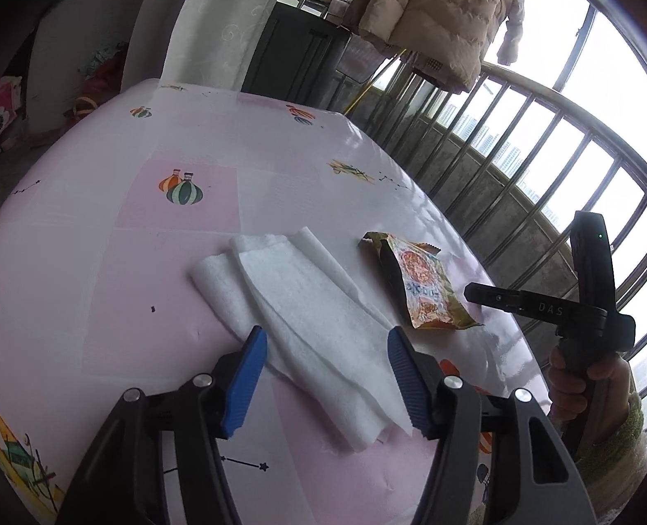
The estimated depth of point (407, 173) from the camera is 1243 millimetres.
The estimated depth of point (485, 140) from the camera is 798 millimetres.
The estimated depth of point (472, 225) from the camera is 848 millimetres.
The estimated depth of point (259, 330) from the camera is 111 millimetres.
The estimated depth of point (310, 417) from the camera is 103 millimetres.
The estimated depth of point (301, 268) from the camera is 166 millimetres.
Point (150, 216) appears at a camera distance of 141 millimetres.
